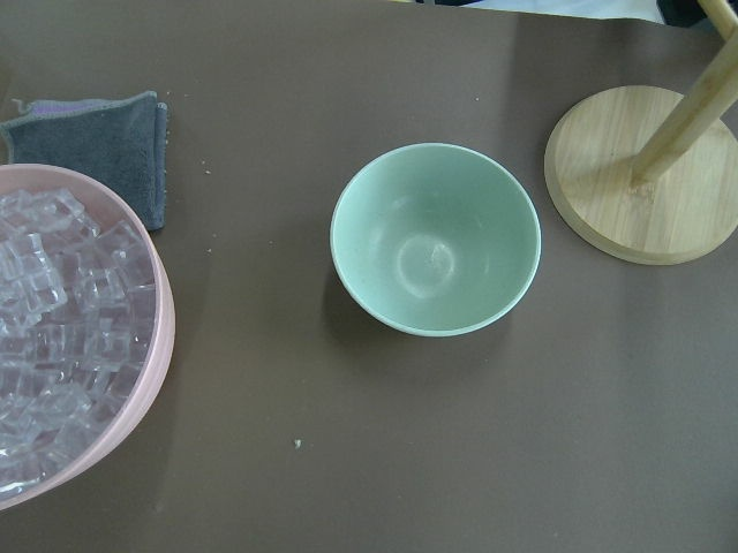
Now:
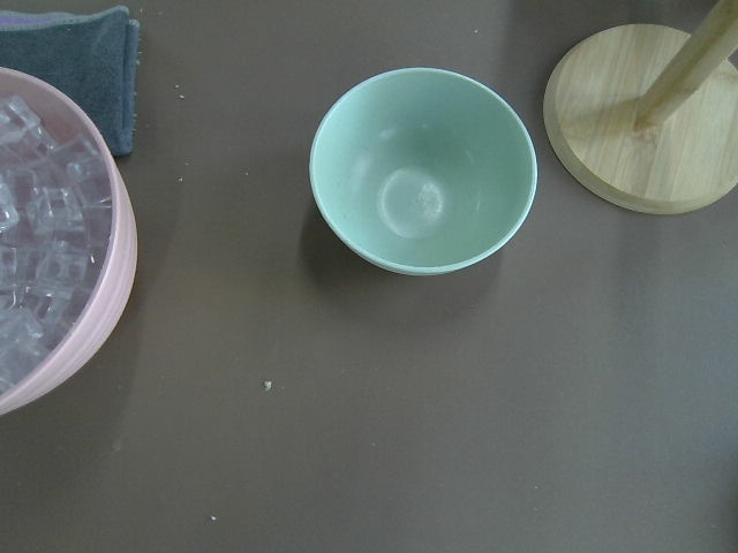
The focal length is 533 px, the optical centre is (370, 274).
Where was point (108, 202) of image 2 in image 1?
[151, 282]
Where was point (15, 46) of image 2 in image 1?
[54, 132]
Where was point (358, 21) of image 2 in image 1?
[367, 94]
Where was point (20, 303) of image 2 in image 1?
[69, 377]
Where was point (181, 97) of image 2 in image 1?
[207, 172]
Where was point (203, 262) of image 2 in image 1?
[233, 327]
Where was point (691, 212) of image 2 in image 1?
[690, 262]
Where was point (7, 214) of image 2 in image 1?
[56, 295]
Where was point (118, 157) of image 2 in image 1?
[152, 232]
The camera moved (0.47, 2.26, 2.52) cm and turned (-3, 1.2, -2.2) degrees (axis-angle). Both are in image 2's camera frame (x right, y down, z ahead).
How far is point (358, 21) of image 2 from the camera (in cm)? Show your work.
In image 1: (367, 94)
Lens distortion: small
With the camera's turn undone = (367, 94) rotated by (3, -1.2, 2.2) degrees = (363, 62)
Disparity in y = 62 − 21 = 41 px
Pixels from centre = 62 − 274 = -212 px
Depth = (focal length × move down − pixels from centre × move ahead) / disparity = (533 × 2.26 − (-212) × 2.52) / 41 = (1204.58 − (-534.24)) / 41 = 1738.82 / 41 = 42.4 cm
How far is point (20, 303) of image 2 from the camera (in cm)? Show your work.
In image 1: (69, 377)
Lens distortion: small
With the camera's turn undone = (69, 377) rotated by (3, -1.2, 2.2) degrees = (53, 338)
Disparity in y = 338 − 303 = 35 px
Pixels from centre = 338 − 274 = 64 px
Depth = (focal length × move down − pixels from centre × move ahead) / disparity = (533 × 2.26 − 64 × 2.52) / 35 = (1204.58 − 161.28) / 35 = 1043.3 / 35 = 29.8 cm
